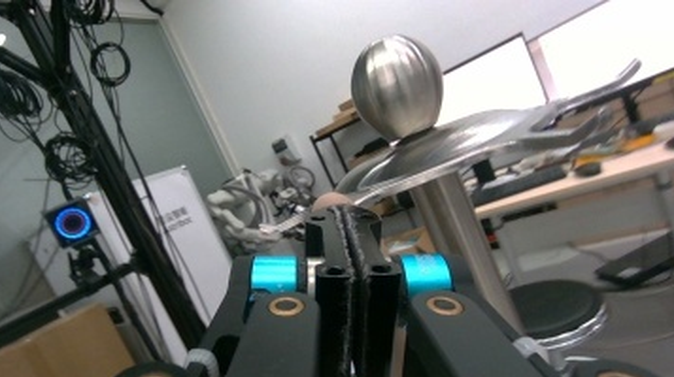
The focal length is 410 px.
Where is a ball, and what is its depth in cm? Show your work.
Location: (395, 85)
Endpoints: (397, 36), (397, 140)
Apparent span = 140 - 36 = 104 px
Actual span ~ 3.5 cm
Distance = focal length * actual span / apparent span = 410 * 3.5 / 104 = 13.8 cm
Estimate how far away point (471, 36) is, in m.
2.453
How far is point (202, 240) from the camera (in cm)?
255.3
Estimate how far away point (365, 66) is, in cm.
14.2
